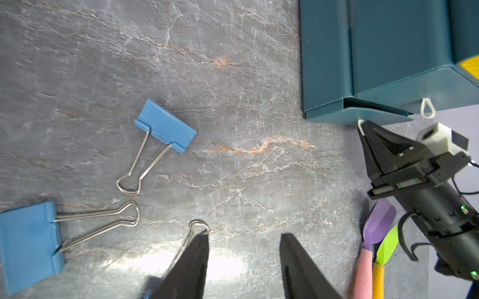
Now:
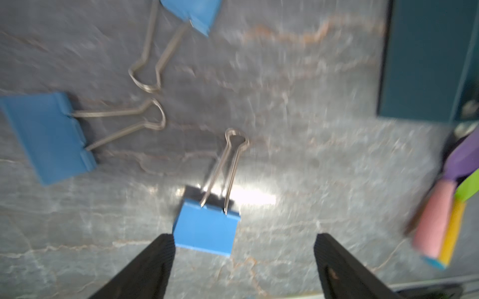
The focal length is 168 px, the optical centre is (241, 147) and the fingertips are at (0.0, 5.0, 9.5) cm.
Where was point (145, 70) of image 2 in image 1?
[129, 178]
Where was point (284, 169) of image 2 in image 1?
[238, 252]
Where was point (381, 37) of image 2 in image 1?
[304, 148]
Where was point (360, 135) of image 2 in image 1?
[297, 217]
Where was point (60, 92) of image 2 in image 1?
[50, 201]
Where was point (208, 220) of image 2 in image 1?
out of view
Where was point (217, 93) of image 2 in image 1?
[186, 192]
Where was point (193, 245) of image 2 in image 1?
out of view
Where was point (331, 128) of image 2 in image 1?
[275, 213]
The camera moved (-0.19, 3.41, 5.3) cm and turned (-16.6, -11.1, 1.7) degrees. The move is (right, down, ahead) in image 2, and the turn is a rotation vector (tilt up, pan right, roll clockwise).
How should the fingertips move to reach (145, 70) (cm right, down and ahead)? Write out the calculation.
Match in image 1: (129, 178)
Lens distortion: small, but non-square pixels can throw off triangulation
Depth ≈ 12.2 cm
Right of the camera ≈ -7.0 cm
Down from the camera ≈ -5.3 cm
Offset = (right, down, depth) − fingertips = (-7.0, -5.3, 12.2) − (0.0, 5.0, 9.5) = (-7.0, -10.3, 2.7) cm
Between the fingers? no
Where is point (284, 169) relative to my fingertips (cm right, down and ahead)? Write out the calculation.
Match in image 1: (238, 252)
Lens distortion: small, but non-square pixels can throw off triangulation
Depth ≈ 17.1 cm
Right of the camera = (x − centre x) × depth ÷ focal length = (284 − 241) × 17.1 ÷ 168 = 4.4 cm
Down from the camera = (y − centre y) × depth ÷ focal length = (169 − 147) × 17.1 ÷ 168 = 2.2 cm
Offset = (right, down, depth) − fingertips = (4.4, 2.2, 17.1) − (0.0, 5.0, 9.5) = (4.4, -2.8, 7.6) cm
Between the fingers? no
